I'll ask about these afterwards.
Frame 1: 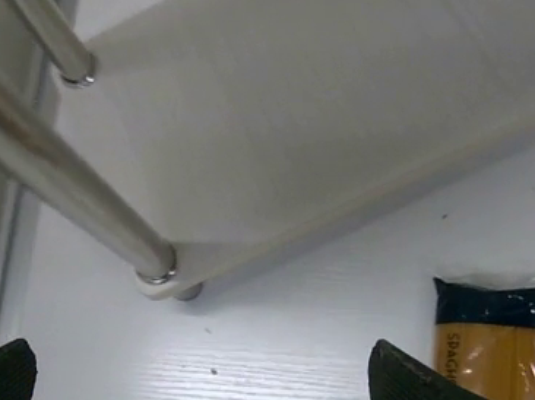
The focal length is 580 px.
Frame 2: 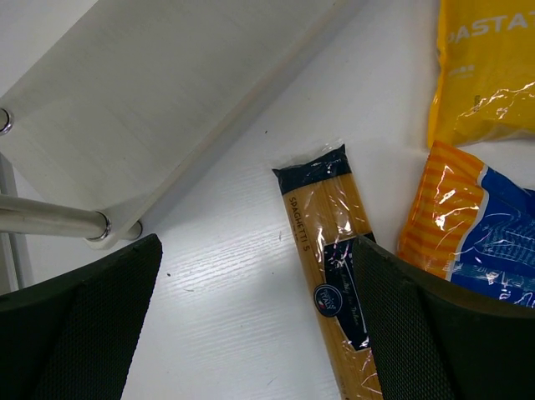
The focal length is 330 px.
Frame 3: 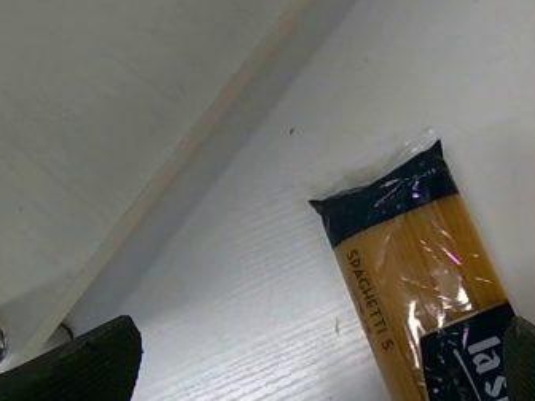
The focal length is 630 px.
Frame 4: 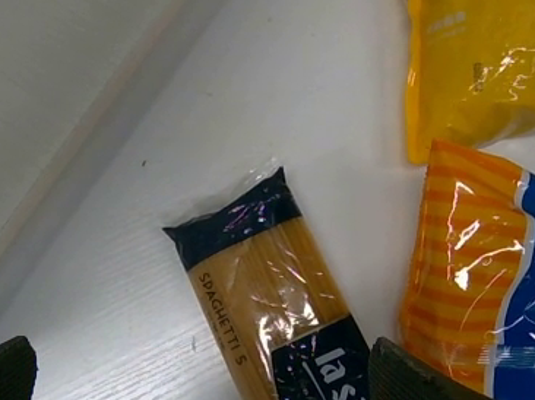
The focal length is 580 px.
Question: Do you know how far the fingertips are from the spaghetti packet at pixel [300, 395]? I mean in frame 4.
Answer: From the fingertips, the distance to the spaghetti packet at pixel [300, 395] comes to 18.4 centimeters.

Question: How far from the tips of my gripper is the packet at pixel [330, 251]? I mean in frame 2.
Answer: Straight-line range from the fingertips to the packet at pixel [330, 251]: 19.3 centimeters.

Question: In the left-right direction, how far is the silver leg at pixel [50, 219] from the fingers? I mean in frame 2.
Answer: To be in line with the silver leg at pixel [50, 219], the fingertips should slide 15.5 centimeters left.

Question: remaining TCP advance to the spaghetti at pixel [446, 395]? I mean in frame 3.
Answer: Along where the gripper points, the separation between its tips and the spaghetti at pixel [446, 395] is 6.9 centimeters.

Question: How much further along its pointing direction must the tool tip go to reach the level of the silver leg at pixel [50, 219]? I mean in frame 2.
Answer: Along the gripper's pointing direction, the silver leg at pixel [50, 219] lies ahead of the fingertips by 6.1 centimeters.

